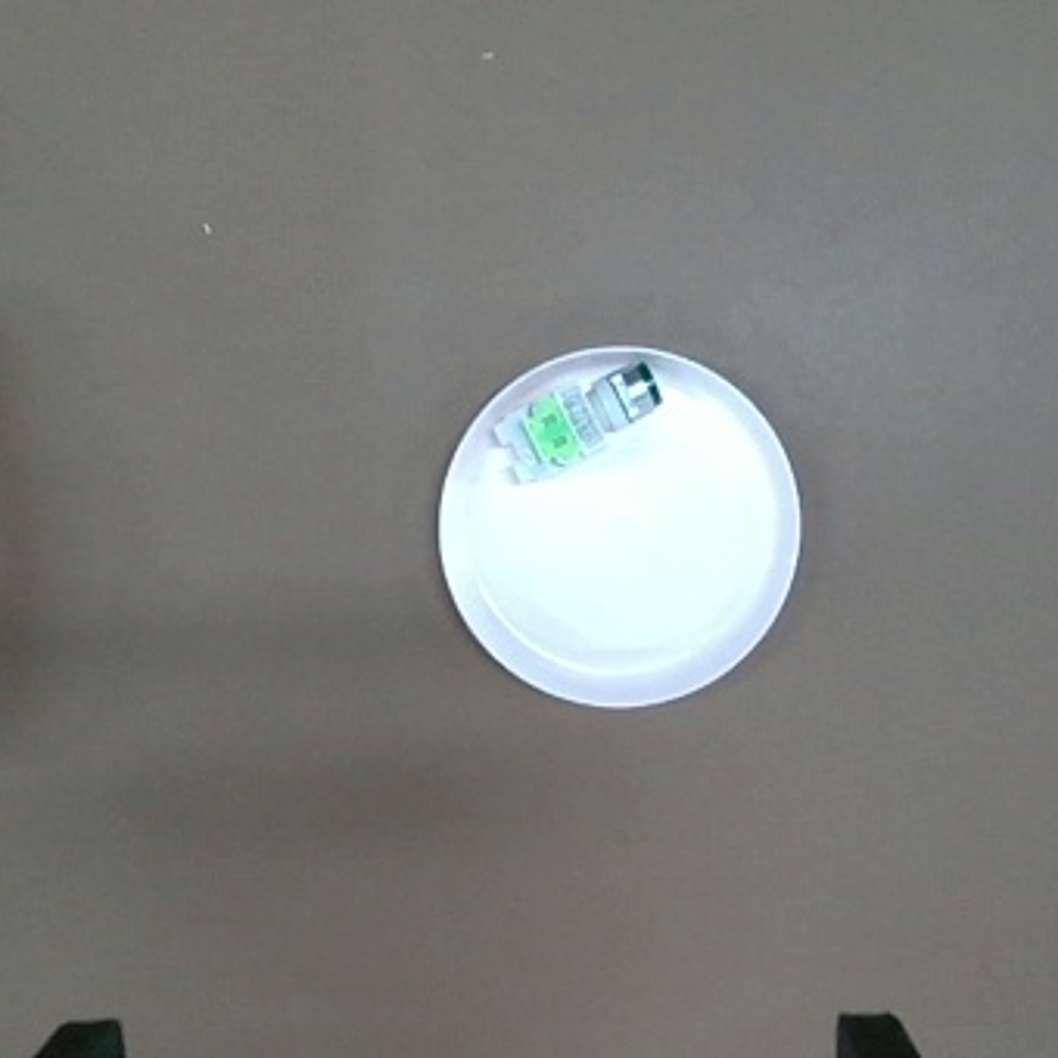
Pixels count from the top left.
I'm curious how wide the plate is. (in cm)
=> 18.5 centimetres
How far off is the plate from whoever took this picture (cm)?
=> 63.5 centimetres
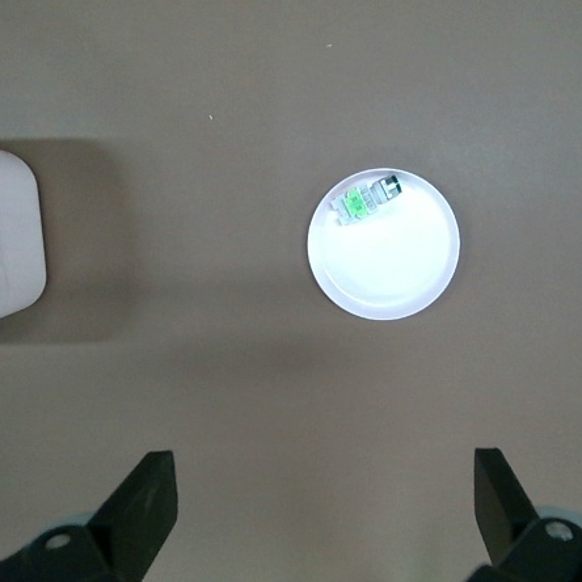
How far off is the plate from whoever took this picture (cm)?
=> 63.5 centimetres
